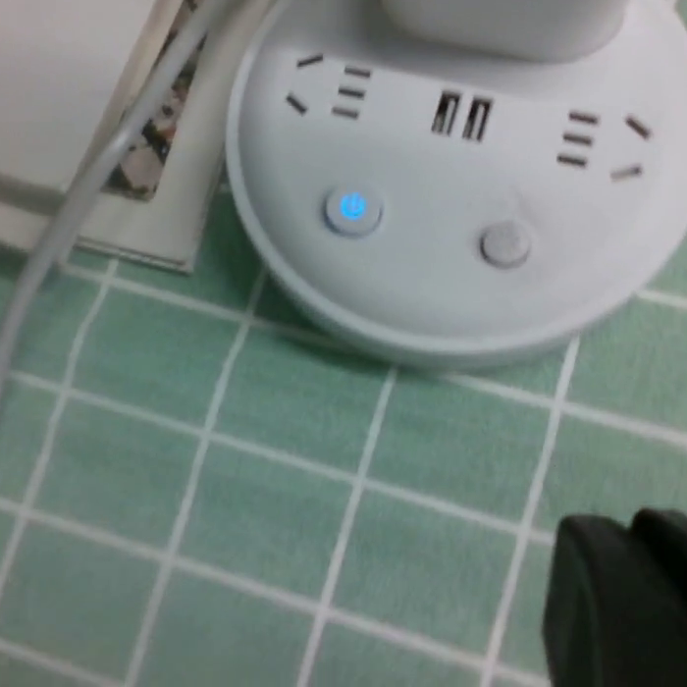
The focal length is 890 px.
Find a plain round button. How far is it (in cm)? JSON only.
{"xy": [351, 207], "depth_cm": 24.4}
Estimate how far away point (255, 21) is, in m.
0.290
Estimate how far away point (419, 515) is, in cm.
25.7
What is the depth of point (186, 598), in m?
0.261
